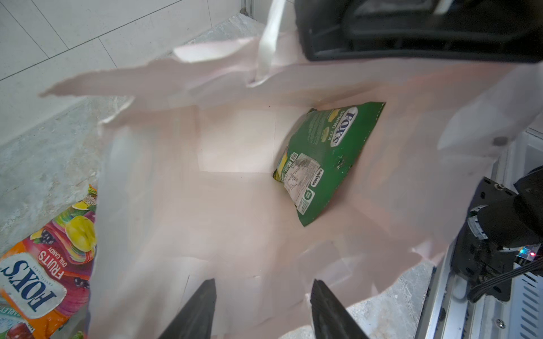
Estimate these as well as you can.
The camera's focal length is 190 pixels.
the surface at (129, 45) camera distance = 45.7 cm.
3D dist the surface at (331, 39) to the surface at (205, 20) = 68.2 cm.
excess range of the surface at (205, 20) relative to the surface at (448, 292) = 29.6 cm.
estimated depth of the surface at (352, 136) = 16.4 cm.
d(the surface at (352, 136), the surface at (129, 45)) = 56.3 cm.
